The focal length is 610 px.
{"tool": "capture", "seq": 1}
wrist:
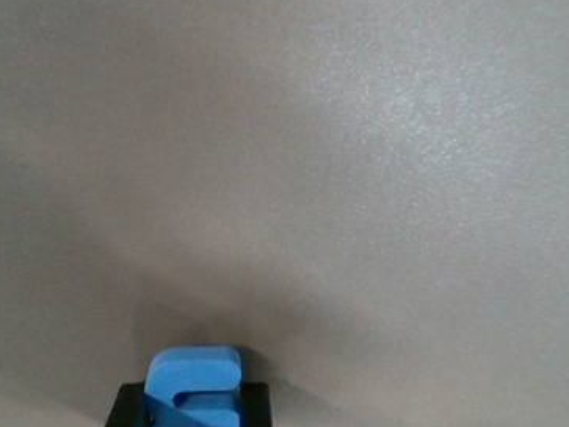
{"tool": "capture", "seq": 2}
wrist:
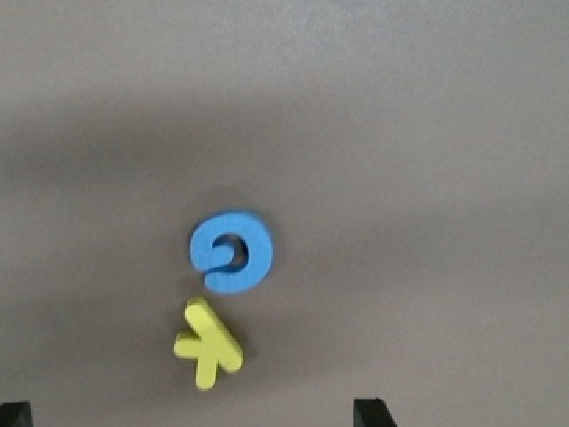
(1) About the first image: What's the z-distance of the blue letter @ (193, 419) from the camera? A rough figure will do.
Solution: The blue letter @ (193, 419) appears at a camera distance of 6 inches.
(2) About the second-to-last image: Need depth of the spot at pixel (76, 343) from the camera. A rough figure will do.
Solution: The spot at pixel (76, 343) lies at roughly 6 inches from the camera.
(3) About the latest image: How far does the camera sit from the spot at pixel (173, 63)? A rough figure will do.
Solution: Along the camera's viewing axis, the spot at pixel (173, 63) is 9 inches out.
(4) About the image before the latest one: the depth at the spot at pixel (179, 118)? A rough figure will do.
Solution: In camera coordinates, the spot at pixel (179, 118) has a depth of 6 inches.
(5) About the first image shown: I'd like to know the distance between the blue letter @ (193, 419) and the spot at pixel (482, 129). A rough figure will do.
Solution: The real-world distance between the blue letter @ (193, 419) and the spot at pixel (482, 129) is approximately 4 inches.
